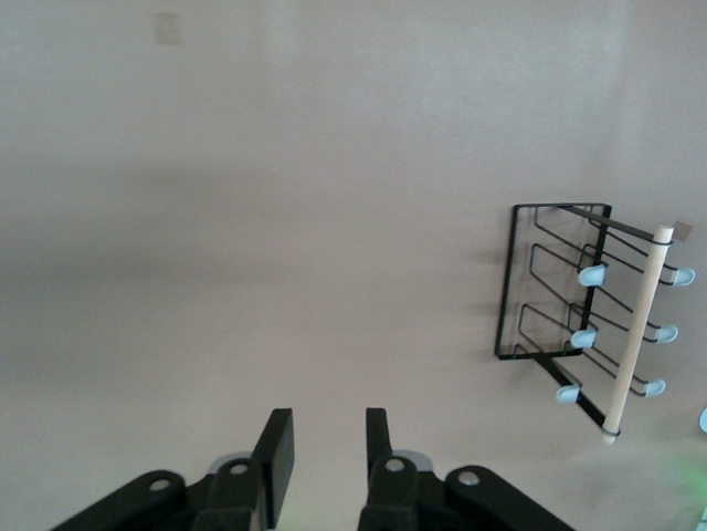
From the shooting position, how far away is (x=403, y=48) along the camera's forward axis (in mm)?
474

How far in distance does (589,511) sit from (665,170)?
60.4cm

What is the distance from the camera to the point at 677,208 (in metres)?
0.578

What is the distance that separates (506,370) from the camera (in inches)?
25.13

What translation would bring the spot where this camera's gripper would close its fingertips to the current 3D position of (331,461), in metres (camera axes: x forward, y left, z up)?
(0.499, 0.029, -0.235)

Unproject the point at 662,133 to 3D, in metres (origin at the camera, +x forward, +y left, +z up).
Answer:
(0.539, -0.388, 0.174)

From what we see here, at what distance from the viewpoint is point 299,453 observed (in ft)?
2.133

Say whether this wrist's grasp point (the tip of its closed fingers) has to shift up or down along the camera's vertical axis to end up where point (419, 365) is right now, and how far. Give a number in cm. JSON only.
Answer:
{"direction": "down", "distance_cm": 7.6}

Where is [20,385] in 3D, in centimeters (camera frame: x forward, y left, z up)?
(56.7, 45.0, -15.4)

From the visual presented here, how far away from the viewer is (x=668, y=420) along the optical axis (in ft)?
2.331

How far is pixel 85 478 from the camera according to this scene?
24.75 inches

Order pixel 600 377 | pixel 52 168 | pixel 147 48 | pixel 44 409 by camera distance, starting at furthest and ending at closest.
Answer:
pixel 600 377, pixel 44 409, pixel 52 168, pixel 147 48

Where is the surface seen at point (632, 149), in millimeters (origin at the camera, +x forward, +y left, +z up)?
(542, -352, 154)

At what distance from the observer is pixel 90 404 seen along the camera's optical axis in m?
0.587

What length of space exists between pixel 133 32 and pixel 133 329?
1.144ft

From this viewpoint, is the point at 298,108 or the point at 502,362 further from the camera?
the point at 502,362

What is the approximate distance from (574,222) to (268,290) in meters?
0.415

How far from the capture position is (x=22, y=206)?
490 millimetres

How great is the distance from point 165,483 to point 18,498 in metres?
0.744

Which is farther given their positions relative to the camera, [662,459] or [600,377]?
[662,459]

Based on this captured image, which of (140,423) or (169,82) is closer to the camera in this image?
(169,82)

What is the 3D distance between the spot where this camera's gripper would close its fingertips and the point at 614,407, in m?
0.404

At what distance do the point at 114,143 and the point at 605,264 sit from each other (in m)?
0.644

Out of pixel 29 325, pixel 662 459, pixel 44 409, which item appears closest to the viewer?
pixel 29 325

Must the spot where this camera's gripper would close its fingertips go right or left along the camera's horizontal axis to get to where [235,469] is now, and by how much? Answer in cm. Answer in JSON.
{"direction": "left", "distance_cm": 2.3}

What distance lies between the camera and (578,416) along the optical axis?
68.5 cm

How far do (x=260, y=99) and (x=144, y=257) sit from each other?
23.8cm
